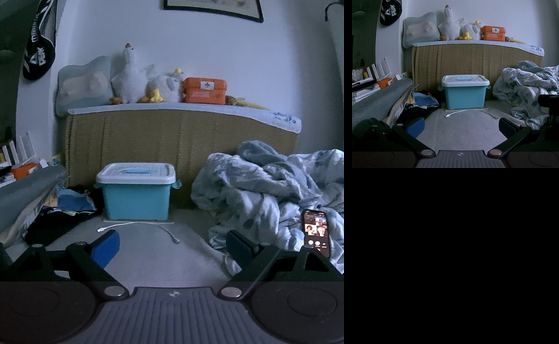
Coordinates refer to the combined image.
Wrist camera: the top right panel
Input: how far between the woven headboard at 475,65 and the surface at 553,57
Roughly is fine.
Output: 103 cm
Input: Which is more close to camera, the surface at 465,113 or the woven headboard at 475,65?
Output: The surface at 465,113
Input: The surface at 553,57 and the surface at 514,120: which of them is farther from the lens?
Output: The surface at 553,57
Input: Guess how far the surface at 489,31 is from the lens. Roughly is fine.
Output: 84 cm
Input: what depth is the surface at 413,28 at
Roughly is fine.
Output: 82 cm
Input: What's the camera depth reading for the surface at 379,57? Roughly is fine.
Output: 81 cm
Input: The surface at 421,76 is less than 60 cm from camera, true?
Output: No
